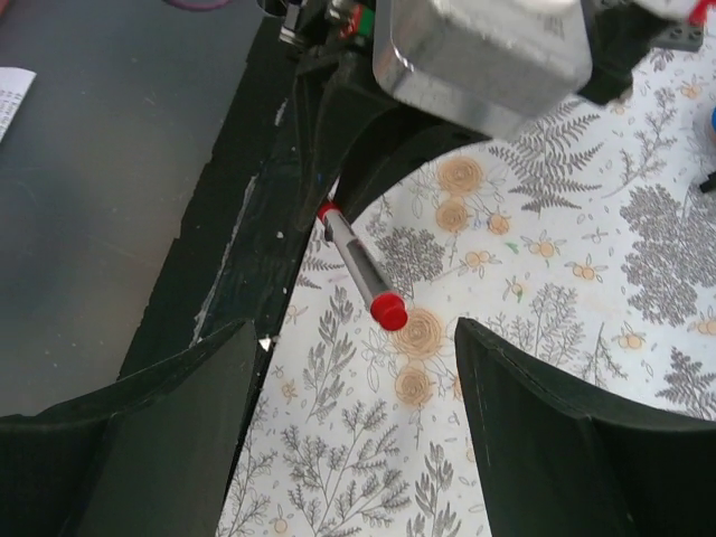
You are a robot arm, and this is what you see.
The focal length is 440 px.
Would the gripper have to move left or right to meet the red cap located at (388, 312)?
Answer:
right
